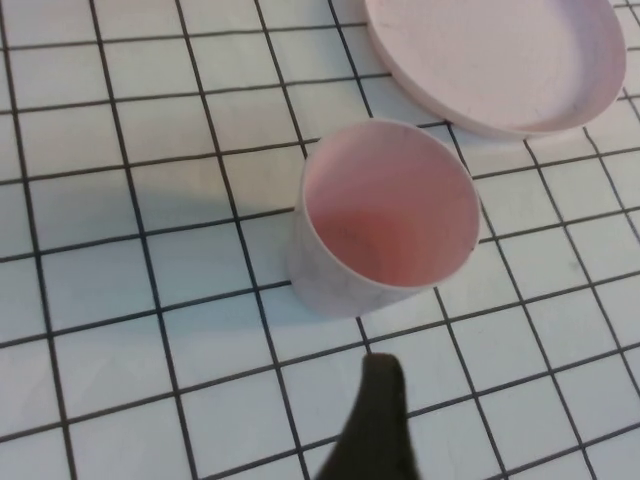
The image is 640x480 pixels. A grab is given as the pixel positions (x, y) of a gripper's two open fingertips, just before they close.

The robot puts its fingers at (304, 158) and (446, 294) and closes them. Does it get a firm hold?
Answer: Yes

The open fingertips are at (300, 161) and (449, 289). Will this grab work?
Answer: Yes

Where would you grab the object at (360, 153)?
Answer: [[296, 164], [450, 288]]

